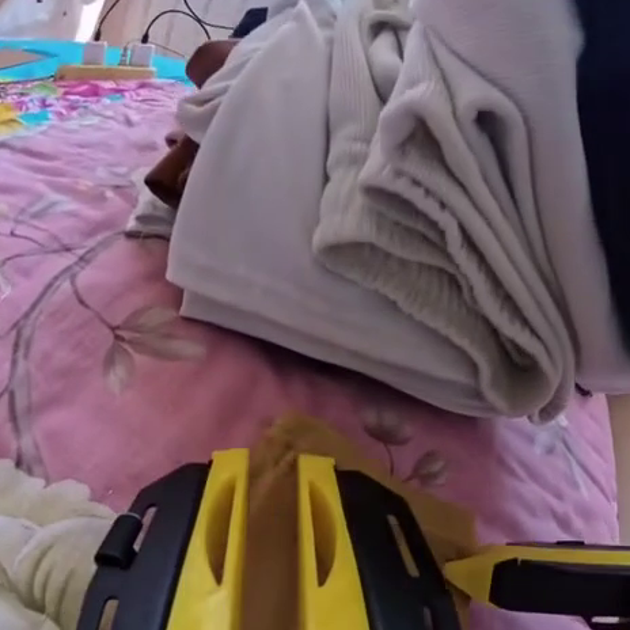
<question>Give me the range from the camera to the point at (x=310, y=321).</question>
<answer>0.229 m</answer>
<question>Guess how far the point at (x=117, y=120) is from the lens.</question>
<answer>0.502 m</answer>
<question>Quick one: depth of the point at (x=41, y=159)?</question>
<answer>0.358 m</answer>
